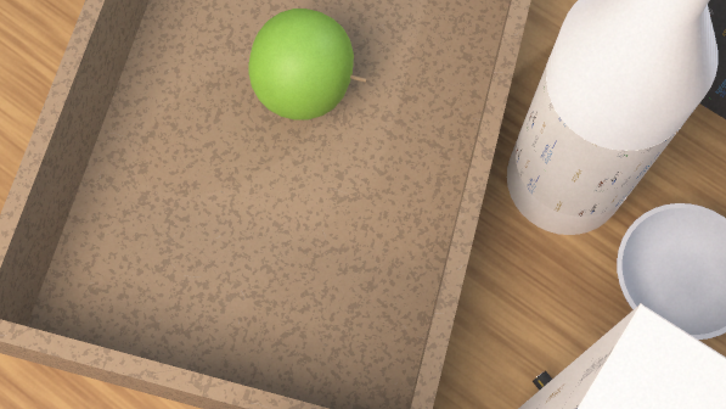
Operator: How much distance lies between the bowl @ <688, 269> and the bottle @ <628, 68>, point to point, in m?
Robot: about 0.229 m
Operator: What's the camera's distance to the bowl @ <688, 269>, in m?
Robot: about 0.655 m
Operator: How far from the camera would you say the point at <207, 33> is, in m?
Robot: about 0.705 m
